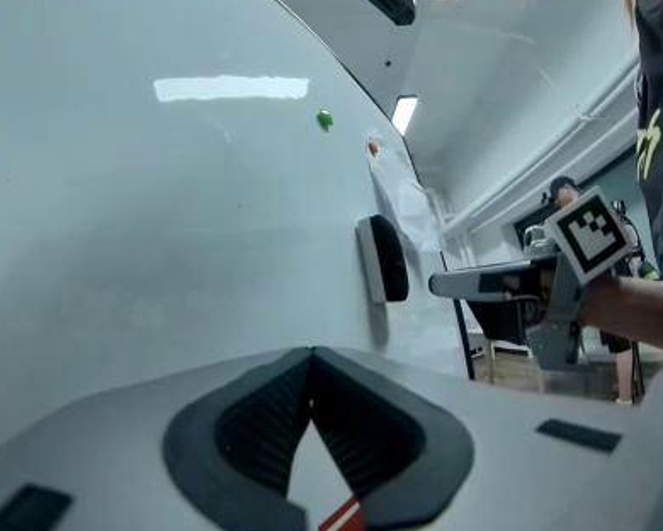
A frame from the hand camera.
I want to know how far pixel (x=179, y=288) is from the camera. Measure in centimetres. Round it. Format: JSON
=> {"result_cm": 13}
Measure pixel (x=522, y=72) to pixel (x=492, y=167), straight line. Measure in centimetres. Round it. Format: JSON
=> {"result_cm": 114}
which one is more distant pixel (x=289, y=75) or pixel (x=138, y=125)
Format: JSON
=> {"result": "pixel (x=289, y=75)"}
